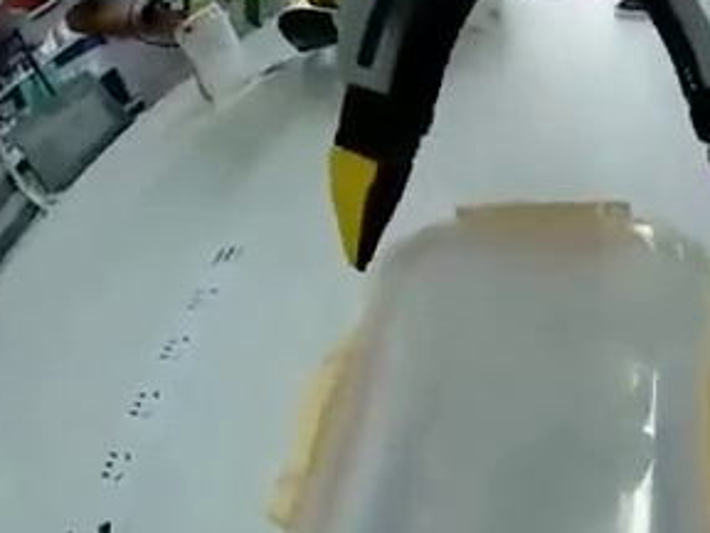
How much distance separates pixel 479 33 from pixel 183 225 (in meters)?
0.415

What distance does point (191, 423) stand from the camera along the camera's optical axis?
0.273 meters

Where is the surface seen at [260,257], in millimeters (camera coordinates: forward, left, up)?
(366, 67, 8)

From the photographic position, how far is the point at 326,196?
1.297 feet

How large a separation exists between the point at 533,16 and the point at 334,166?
575 millimetres

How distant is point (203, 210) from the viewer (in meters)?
0.474

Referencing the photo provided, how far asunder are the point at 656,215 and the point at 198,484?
0.933ft

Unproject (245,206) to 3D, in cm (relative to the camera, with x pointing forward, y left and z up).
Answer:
(44.0, 9.4, 5.4)

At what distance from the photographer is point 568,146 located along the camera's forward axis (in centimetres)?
33.8

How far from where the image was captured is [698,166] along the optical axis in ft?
0.915

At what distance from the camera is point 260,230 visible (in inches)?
15.55

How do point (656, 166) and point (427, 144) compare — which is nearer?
point (656, 166)

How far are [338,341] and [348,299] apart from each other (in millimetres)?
31

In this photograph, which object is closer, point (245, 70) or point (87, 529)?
point (87, 529)

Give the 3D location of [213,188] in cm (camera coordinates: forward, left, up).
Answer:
(50.4, 14.2, 8.1)

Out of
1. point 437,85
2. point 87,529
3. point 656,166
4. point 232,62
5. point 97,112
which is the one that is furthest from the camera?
point 97,112

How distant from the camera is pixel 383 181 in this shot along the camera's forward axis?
0.582 ft

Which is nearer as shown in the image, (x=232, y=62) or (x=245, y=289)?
(x=245, y=289)

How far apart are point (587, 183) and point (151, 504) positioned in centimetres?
31.1

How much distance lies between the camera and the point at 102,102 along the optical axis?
7.906 ft

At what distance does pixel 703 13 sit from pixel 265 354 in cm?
25.8

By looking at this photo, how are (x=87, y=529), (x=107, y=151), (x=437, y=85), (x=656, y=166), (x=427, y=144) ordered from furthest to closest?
1. (x=107, y=151)
2. (x=427, y=144)
3. (x=656, y=166)
4. (x=87, y=529)
5. (x=437, y=85)

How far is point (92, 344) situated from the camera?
0.392m
